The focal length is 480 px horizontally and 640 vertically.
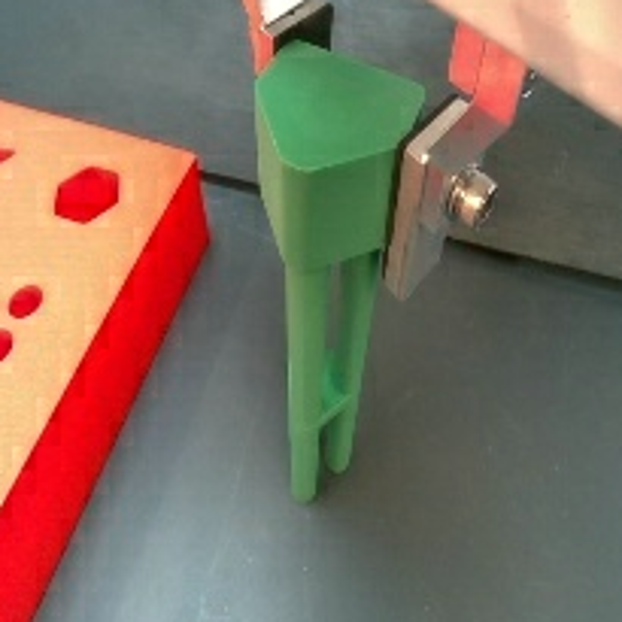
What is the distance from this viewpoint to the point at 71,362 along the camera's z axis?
200mm

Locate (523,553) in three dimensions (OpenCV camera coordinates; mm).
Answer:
(95, 82, 211)

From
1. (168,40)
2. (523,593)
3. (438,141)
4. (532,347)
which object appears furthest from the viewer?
(168,40)

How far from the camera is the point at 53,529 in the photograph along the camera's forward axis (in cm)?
20.2

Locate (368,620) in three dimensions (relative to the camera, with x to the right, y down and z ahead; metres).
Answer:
(0.024, 0.097, 0.199)

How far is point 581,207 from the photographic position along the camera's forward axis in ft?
0.917

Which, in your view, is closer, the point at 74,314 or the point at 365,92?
the point at 365,92

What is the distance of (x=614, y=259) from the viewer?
0.918 feet

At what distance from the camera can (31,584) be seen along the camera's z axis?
19.5 centimetres

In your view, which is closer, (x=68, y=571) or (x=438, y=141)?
(x=438, y=141)

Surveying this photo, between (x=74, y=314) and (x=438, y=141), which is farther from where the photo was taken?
(x=74, y=314)

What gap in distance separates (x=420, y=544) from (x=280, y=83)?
0.536 ft

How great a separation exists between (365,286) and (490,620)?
0.127m

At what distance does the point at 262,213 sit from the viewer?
0.318 meters

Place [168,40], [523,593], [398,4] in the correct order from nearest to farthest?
[523,593], [398,4], [168,40]

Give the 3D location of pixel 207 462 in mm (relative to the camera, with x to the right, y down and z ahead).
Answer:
(-50, 55, 233)

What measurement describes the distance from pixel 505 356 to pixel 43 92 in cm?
34.6

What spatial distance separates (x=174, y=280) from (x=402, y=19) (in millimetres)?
181

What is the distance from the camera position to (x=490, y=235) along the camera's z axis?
0.963 ft

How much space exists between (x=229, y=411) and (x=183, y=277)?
0.232 feet

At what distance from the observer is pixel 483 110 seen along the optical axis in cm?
10.7

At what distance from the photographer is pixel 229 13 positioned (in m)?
0.310

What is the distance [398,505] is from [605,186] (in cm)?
18.8
